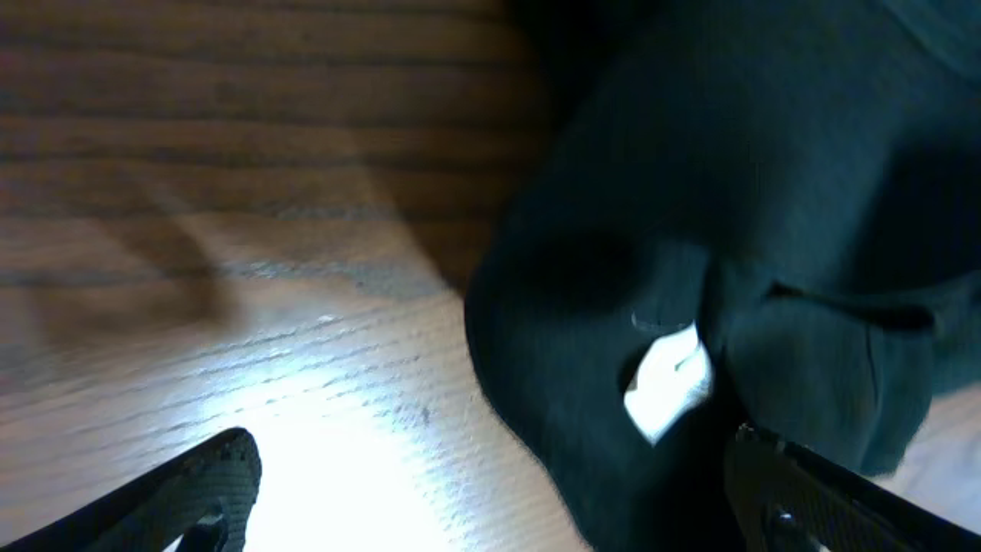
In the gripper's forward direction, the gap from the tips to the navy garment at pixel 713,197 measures 2 in.
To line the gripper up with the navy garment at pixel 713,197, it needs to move 2 in right.
